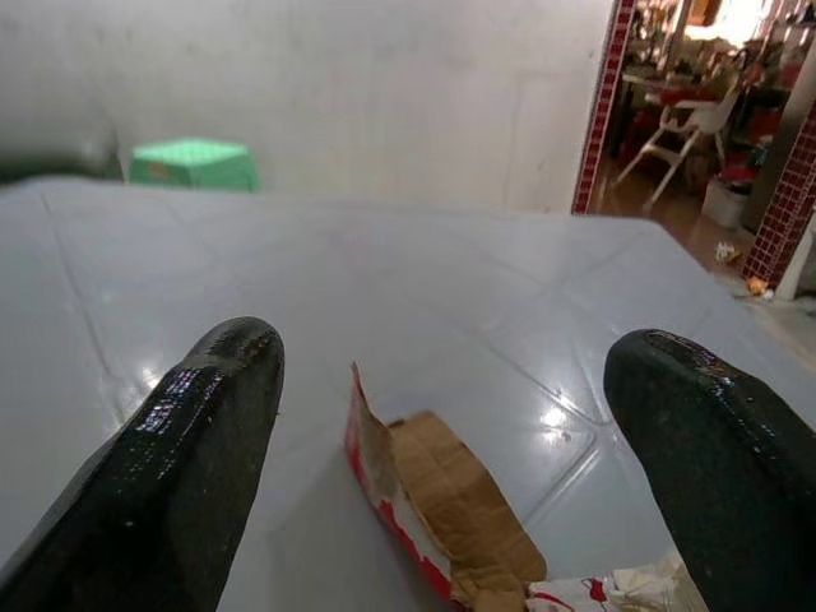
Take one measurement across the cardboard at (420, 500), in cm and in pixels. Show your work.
Physical span ≈ 4.9 cm
Opposite edges: (389, 525), (477, 458)
Span in pixels = √((477 - 389)² + (525 - 458)²) = 111 px
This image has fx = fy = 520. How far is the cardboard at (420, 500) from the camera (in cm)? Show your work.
Depth = focal length × physical span / span in pixels = 520 × 4.9 / 111 = 23.0 cm
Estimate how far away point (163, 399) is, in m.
0.070
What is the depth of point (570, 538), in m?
0.231
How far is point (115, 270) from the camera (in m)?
0.441
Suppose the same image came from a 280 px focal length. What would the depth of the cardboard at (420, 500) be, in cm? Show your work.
Depth = focal length × physical span / span in pixels = 280 × 4.9 / 111 = 12.4 cm
